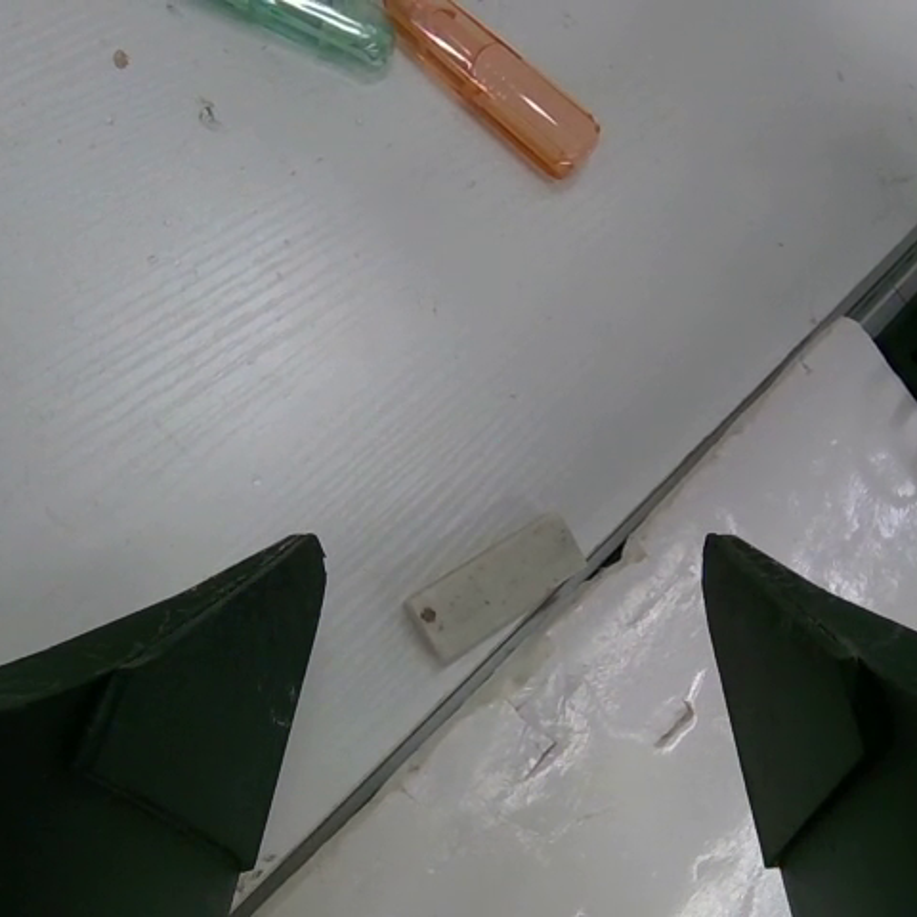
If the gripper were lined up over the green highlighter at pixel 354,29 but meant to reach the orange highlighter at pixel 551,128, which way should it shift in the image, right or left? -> right
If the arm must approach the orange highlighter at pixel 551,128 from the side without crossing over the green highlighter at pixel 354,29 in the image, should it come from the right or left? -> right
